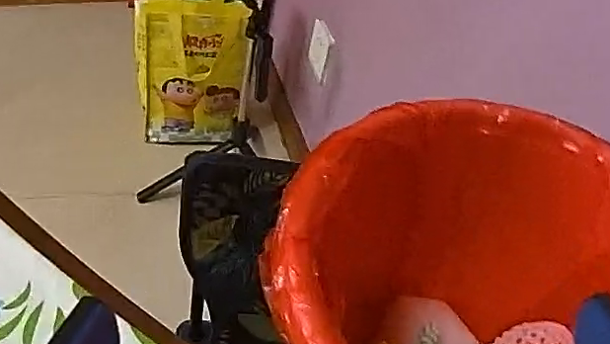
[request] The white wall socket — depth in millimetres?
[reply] 1087 mm.
